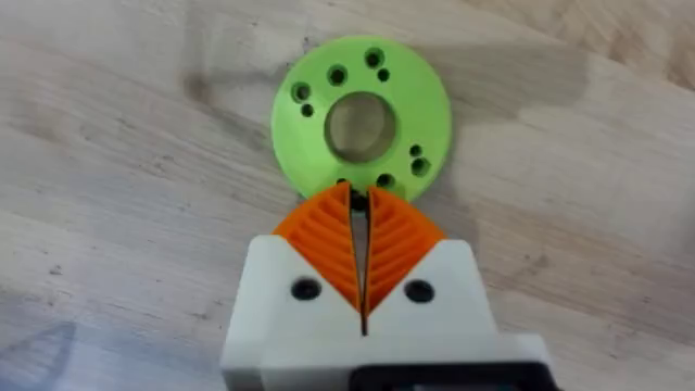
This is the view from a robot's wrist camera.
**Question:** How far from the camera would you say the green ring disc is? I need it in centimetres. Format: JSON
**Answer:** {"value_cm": 19}

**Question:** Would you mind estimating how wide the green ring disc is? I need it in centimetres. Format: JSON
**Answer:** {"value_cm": 9}

